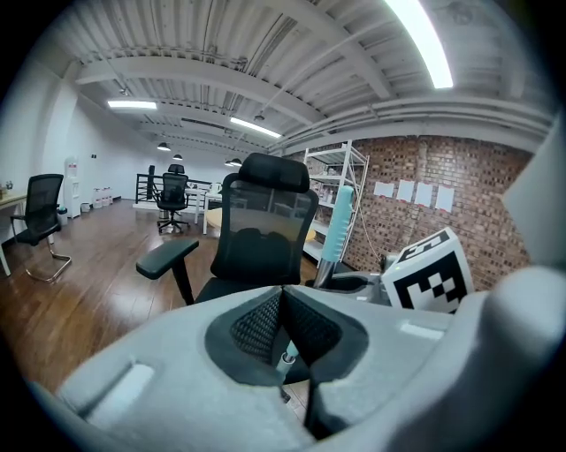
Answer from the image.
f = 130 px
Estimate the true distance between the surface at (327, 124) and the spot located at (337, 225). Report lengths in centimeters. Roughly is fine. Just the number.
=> 312
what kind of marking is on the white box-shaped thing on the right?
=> black and white square marker pattern
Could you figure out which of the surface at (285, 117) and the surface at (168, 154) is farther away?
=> surface at (168, 154)
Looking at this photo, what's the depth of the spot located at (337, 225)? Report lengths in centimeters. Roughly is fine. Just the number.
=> 15
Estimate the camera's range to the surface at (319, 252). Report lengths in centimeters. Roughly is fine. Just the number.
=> 217
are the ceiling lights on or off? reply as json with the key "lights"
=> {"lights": "on"}
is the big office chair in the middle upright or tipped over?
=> the chair is standing upright.
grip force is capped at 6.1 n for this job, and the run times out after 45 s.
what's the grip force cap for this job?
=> the grip force is capped at 6.1 n.
